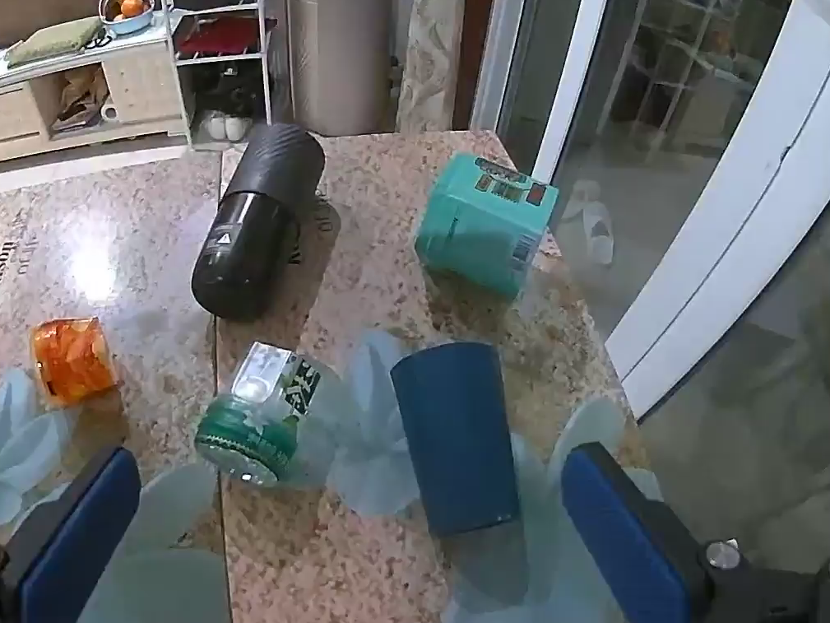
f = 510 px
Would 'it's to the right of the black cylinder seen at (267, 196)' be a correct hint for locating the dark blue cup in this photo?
yes
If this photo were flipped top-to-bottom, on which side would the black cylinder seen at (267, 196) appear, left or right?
left
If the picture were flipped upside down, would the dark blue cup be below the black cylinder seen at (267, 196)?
no
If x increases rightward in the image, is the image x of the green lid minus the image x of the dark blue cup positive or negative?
negative
